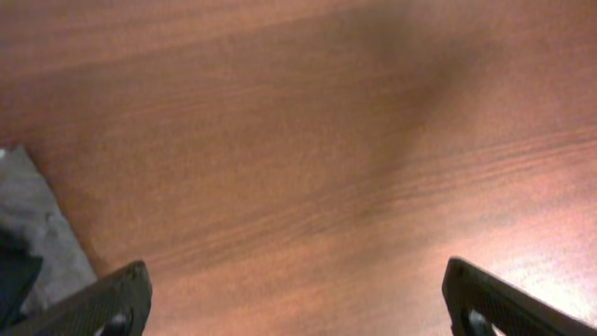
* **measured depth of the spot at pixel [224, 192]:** 34.8 cm
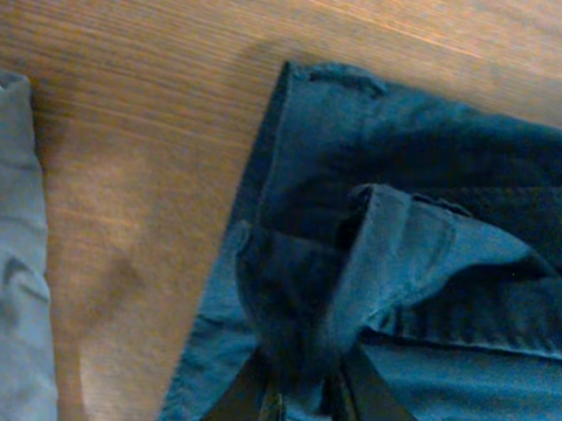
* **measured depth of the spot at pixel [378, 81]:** 21.8 cm
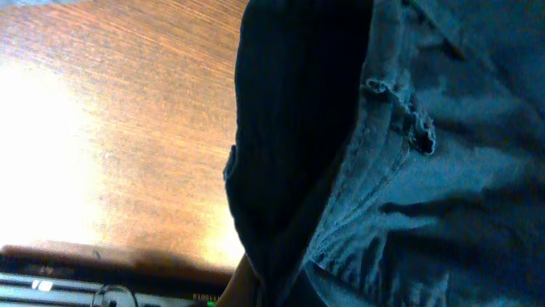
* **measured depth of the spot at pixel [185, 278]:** 29.5 cm
